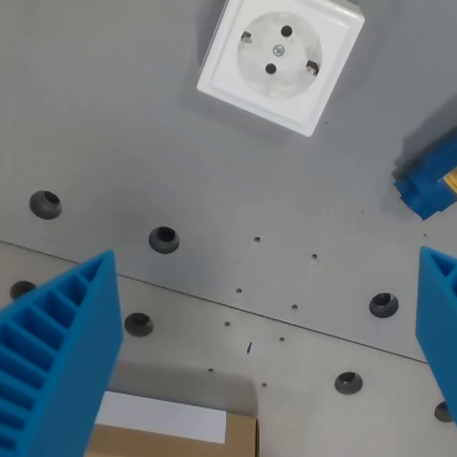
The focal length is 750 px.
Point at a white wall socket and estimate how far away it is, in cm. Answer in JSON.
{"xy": [285, 36], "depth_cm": 36.4}
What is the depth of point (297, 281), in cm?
45.9
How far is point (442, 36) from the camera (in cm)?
39.6
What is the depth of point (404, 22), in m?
0.39
